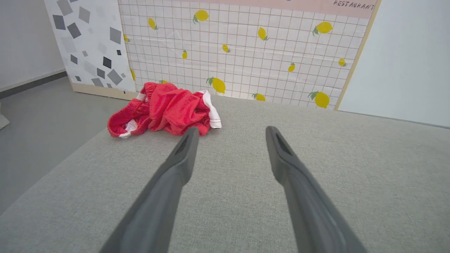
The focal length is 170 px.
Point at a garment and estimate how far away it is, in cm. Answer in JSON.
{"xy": [167, 109], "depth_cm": 30.7}
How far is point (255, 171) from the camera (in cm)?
26.2
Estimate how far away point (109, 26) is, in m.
0.955
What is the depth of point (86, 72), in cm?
116.2
